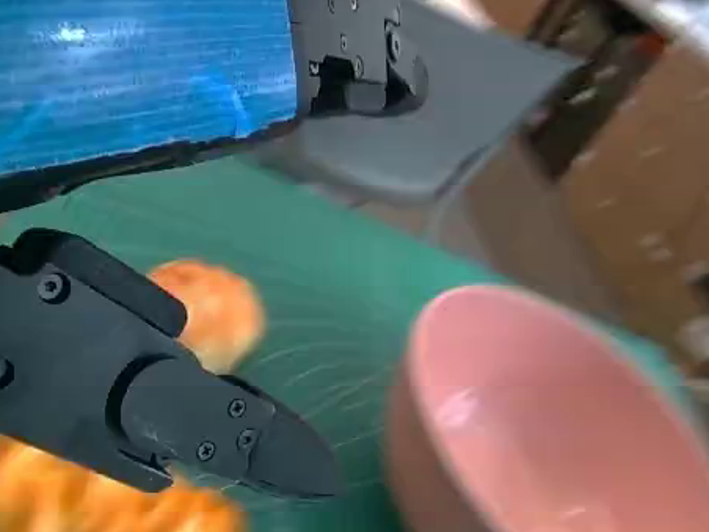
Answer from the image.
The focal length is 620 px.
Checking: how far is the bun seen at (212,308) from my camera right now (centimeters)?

32.7 centimeters

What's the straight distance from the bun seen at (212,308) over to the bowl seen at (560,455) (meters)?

0.240 meters

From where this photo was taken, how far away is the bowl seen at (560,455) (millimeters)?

404 millimeters

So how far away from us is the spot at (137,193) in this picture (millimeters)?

434 millimeters

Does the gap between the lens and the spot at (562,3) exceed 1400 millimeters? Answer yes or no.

Yes

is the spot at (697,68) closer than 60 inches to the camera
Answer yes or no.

No

